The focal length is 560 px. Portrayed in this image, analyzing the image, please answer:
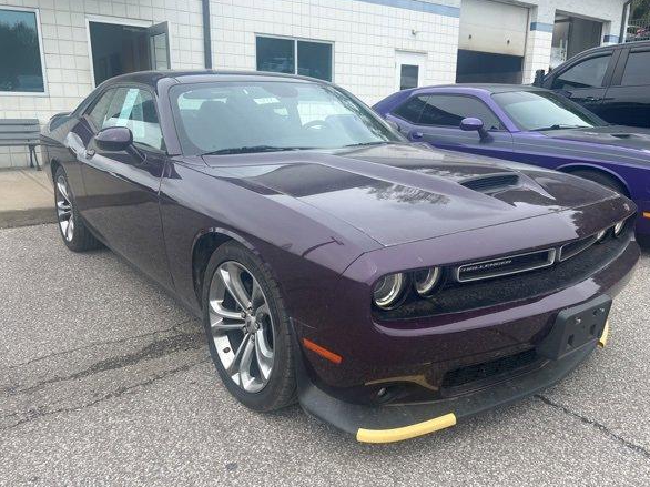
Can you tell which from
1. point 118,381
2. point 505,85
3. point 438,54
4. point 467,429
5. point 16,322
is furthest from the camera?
point 438,54

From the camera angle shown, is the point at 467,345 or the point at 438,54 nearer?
the point at 467,345

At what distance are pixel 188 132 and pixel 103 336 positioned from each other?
4.09ft

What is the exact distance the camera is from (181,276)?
2.80 metres

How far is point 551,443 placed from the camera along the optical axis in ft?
7.09

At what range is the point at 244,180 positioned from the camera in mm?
2500

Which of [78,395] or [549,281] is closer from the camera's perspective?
[549,281]

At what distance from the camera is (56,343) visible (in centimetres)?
309

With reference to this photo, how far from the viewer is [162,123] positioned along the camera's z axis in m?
3.05

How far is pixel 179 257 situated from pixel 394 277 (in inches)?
51.1

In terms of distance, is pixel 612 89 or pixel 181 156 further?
pixel 612 89

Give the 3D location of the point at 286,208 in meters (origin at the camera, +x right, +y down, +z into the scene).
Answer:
(-0.15, -0.14, 2.13)

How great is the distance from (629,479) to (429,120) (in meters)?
4.69

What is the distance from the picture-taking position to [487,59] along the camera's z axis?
1651cm

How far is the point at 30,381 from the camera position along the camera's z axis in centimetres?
270

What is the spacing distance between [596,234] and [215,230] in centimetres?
168

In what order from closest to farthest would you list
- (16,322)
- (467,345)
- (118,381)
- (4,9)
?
(467,345)
(118,381)
(16,322)
(4,9)

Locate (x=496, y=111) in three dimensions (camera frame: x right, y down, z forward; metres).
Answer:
(1.70, -1.31, 5.47)

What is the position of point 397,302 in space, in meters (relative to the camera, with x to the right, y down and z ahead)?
(0.25, 0.20, 1.88)

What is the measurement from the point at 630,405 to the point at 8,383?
9.41 ft

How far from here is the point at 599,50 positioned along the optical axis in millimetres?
6911

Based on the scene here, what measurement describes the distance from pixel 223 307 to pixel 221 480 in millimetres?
782

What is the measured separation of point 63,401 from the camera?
2514mm
